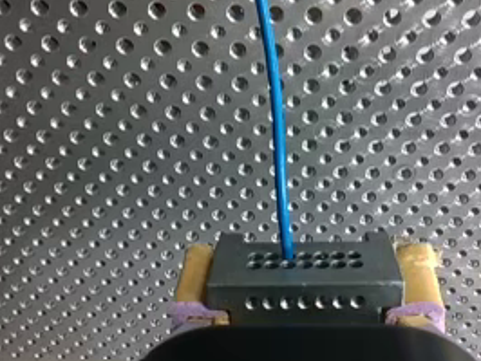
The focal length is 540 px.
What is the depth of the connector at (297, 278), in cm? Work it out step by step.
Real span ~ 4.0 cm
Endpoints: (207, 278), (400, 278)
Apparent span = 400 - 207 = 193 px
Depth = focal length * real span / apparent span = 540 * 4.0 / 193 = 11.2 cm
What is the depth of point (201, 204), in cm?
36.3
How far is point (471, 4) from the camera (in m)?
0.273
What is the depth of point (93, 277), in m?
0.408
